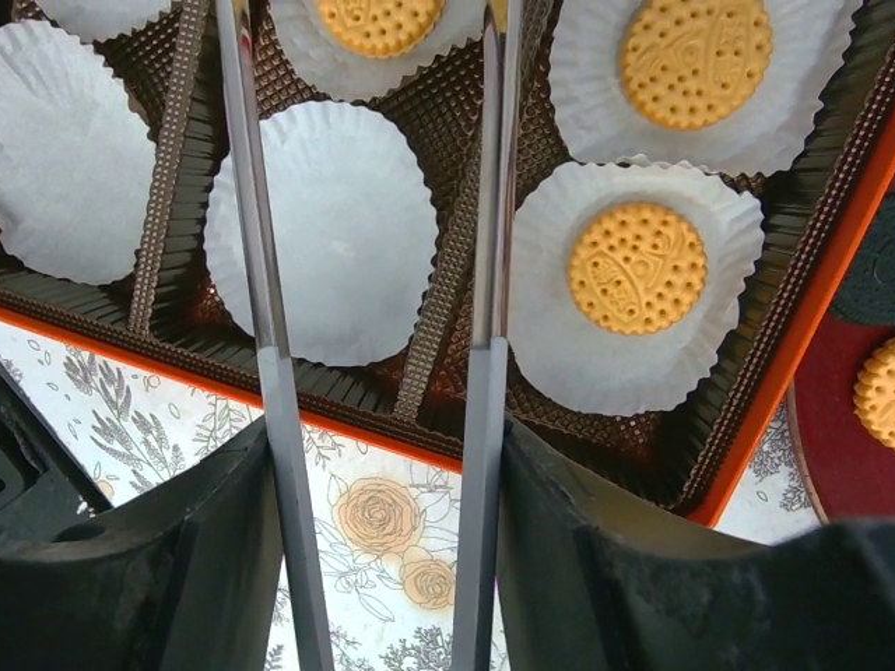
Q1. In the picture, is the red plate at x=867, y=481 further left or further right than the round cookie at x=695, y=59?
A1. right

Q2. On screen, must the round cookie move down or up to reach the red plate at x=867, y=481?
A2. down

